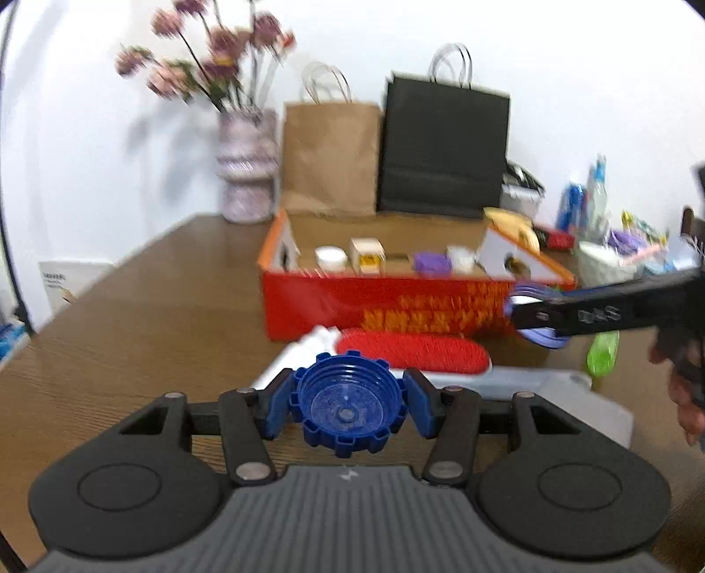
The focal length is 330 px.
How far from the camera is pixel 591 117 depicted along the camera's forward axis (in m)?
0.611

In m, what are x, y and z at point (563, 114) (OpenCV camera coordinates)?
(0.545, -0.459, 0.621)

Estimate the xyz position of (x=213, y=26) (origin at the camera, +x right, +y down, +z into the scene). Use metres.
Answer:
(-0.328, -0.637, 0.537)

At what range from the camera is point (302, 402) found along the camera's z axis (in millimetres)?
128

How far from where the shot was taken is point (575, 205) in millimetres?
678

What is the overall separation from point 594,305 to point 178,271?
1.552ft

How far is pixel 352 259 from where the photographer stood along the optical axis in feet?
1.496

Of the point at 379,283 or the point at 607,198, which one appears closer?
the point at 379,283

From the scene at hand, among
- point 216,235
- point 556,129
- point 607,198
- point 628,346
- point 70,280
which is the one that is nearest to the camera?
point 628,346

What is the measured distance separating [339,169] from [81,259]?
88.7 cm

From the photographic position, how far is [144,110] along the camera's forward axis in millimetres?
629

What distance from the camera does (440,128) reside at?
0.571 metres

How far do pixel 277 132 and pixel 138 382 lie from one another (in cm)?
61.6

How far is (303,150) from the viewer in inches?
25.43

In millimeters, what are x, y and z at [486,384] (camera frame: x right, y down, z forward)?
(103, 69, 229)

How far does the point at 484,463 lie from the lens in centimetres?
18.1

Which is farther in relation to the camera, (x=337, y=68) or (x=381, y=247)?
(x=337, y=68)

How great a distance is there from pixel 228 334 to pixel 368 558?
291 millimetres

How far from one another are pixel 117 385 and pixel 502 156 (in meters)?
0.718

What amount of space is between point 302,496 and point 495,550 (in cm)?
3.6

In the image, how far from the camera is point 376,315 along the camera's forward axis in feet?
0.950

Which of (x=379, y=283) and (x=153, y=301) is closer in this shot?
(x=379, y=283)

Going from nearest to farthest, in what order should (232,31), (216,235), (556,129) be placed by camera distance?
(232,31), (216,235), (556,129)
